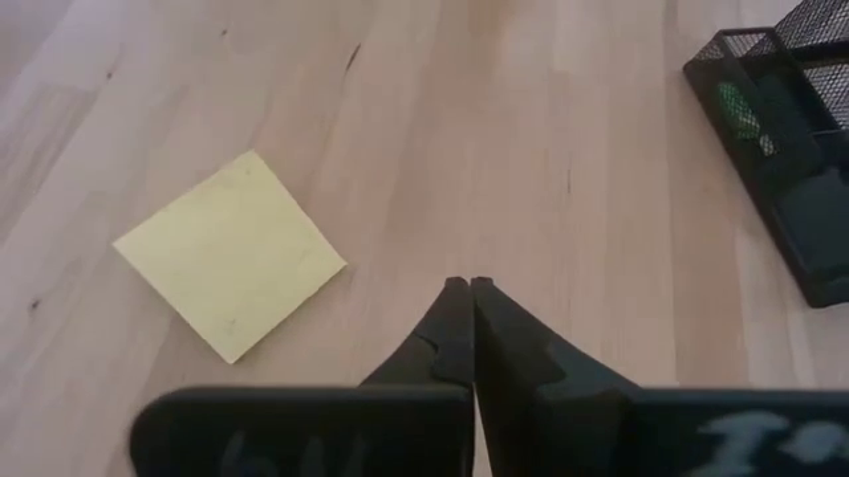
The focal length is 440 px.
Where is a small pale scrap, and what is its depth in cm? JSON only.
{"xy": [231, 252], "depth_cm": 21.0}
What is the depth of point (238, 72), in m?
0.282
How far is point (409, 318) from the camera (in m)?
0.240
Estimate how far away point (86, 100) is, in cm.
25.8
